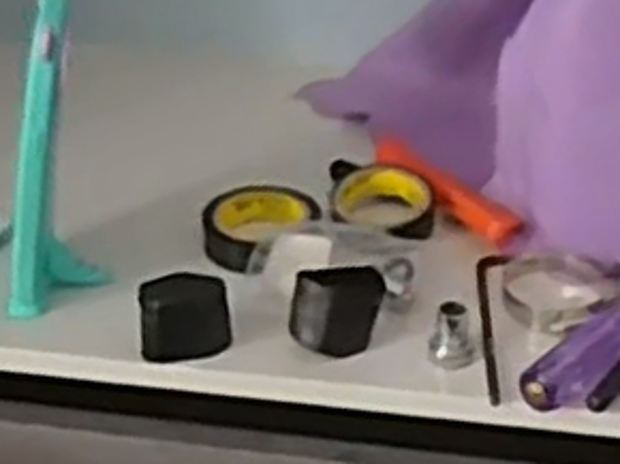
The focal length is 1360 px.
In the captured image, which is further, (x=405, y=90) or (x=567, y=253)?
(x=405, y=90)

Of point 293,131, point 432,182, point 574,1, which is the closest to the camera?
point 574,1

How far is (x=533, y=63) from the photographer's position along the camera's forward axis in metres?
0.69

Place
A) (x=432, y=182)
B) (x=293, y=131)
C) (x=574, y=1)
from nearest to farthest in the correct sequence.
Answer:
(x=574, y=1) < (x=432, y=182) < (x=293, y=131)

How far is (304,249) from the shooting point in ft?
2.32

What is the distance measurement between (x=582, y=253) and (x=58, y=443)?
0.958 ft

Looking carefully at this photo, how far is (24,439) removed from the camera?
71.9 cm

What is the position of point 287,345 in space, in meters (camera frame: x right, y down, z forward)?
(-0.011, 0.055, 0.666)

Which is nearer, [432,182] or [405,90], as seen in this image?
[432,182]

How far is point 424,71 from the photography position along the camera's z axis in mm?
877

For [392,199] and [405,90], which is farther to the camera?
[405,90]

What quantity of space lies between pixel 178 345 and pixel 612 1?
0.866 ft

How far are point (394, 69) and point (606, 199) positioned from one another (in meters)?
0.25

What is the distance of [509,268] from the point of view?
2.348 ft

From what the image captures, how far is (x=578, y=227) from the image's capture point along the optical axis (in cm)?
70.6

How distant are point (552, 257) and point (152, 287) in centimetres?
21.4

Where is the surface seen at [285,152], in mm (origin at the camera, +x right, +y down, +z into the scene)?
(-15, -49, 851)

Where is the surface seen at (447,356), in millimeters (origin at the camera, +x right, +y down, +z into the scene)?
(66, 59, 653)

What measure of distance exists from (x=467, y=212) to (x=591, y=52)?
12.6 cm

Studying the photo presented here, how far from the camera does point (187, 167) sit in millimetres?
878

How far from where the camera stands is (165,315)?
0.65 meters

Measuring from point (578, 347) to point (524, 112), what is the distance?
0.462ft

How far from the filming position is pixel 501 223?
72.2cm
